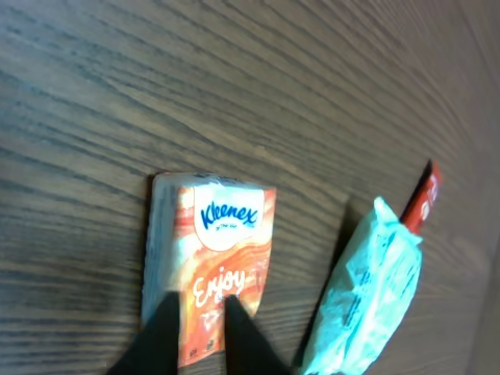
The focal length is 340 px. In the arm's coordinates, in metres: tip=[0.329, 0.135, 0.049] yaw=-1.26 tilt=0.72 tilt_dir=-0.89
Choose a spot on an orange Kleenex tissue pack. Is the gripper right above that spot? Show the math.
Orange Kleenex tissue pack: at (211, 234)
Spot straight below the gripper: (117, 253)
Gap right in the picture ≈ 0.023 m
Gap up in the picture ≈ 0.010 m
Picture right, in the arm's axes = (cos(yaw), sin(yaw)) = (cos(-1.26), sin(-1.26)) = (0.306, -0.952)
Picture up, in the arm's axes = (-sin(yaw), cos(yaw)) = (0.952, 0.306)
Move = gap right × picture right + gap up × picture up = 0.023 × (0.306, -0.952) + 0.010 × (0.952, 0.306) = (0.017, -0.019) m
New position = tip + move = (0.329, 0.135) + (0.017, -0.019) = (0.346, 0.116) m
Distance to move = √(0.017² + (-0.019)²) = 0.025 m
Lined up (within 0.02 m)? 0.025 ≥ 0.02, so no
